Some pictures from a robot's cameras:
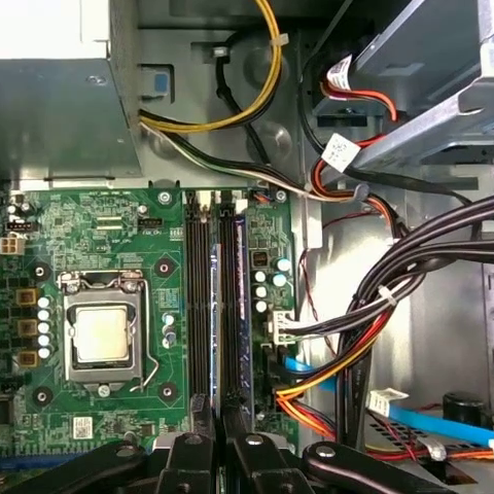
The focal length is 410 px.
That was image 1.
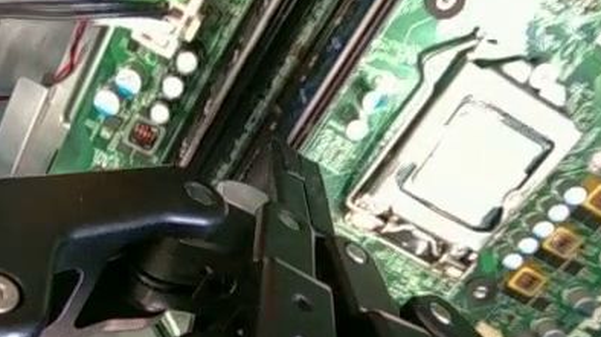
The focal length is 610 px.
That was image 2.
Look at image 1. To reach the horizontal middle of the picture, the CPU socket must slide right.
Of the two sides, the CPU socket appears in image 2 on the right.
